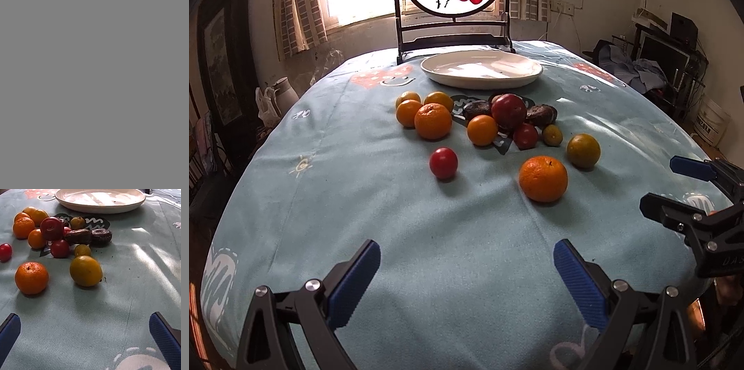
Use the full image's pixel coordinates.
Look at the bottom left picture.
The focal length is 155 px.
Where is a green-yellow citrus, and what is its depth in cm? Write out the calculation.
Position in the image: (86, 270)
Endpoints: (80, 256), (90, 286)
Apparent size = sqrt((90 - 80)^2 + (286 - 256)^2) = 32 px
Real size ≈ 3.9 cm
Depth = focal length * real size / apparent size = 155 * 3.9 / 32 = 18.9 cm
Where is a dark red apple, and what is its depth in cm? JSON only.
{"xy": [51, 228], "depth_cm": 22.8}
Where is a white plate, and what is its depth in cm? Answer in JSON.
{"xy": [100, 207], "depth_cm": 30.9}
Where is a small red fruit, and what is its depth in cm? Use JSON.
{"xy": [4, 252], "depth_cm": 23.5}
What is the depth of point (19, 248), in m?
0.270
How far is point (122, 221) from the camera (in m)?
0.326
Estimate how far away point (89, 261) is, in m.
0.186
